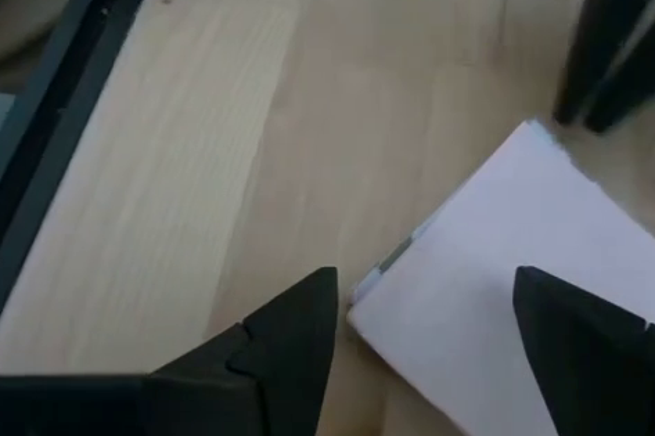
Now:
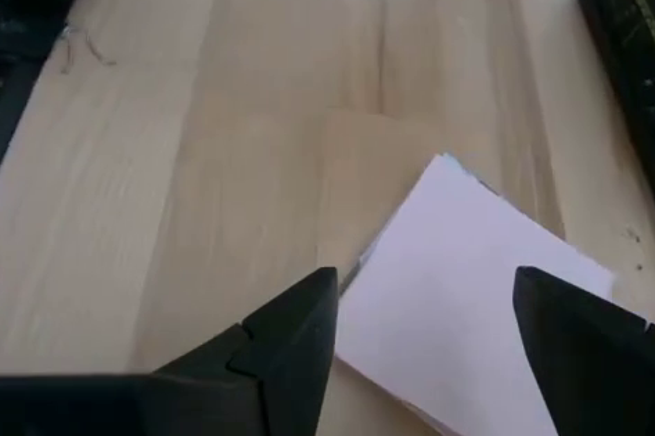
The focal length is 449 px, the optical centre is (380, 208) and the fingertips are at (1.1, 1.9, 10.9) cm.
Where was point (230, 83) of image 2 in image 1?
[335, 26]
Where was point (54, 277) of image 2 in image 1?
[141, 222]
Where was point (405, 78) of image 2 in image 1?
[525, 34]
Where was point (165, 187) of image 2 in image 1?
[258, 135]
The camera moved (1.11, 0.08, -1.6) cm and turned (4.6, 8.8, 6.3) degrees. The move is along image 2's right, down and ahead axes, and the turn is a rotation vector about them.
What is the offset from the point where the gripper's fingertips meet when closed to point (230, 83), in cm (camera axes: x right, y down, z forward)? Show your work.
Same point in image 1: (335, 26)
Lens distortion: small
With the camera's turn undone = (335, 26) rotated by (-4.6, -8.8, -6.3) degrees = (248, 72)
Shift in x = 248 - 230 = 18 px
Pixels from centre = 248 - 380 = -132 px
Depth = (focal length × move right - pixels from centre × move ahead) / shift = (449 × 1.11 - (-132) × (-1.6)) / 18 = (498.39 - 211.2) / 18 = 287.19 / 18 = 16.0 cm
Right of the camera = (x - centre x) × depth / focal length = (230 - 380) × 16.0 / 449 = -5.3 cm
Down from the camera = (y - centre y) × depth / focal length = (83 - 208) × 16.0 / 449 = -4.5 cm
Offset = (right, down, depth) - fingertips = (-5.3, -4.5, 16.0) - (1.1, 1.9, 10.9) = (-6.4, -6.4, 5.1) cm
Between the fingers? no
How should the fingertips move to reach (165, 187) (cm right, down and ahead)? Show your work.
Same point in image 1: (258, 135)
Lens distortion: small, but the shift is too small to rely on once the turn is undone
Estimated depth ≈ 13.4 cm
Right of the camera = (x - centre x) × depth / focal length = (165 - 380) × 13.4 / 449 = -6.4 cm
Down from the camera = (y - centre y) × depth / focal length = (187 - 208) × 13.4 / 449 = -0.6 cm
Offset = (right, down, depth) - fingertips = (-6.4, -0.6, 13.4) - (1.1, 1.9, 10.9) = (-7.5, -2.5, 2.5) cm
Between the fingers? no
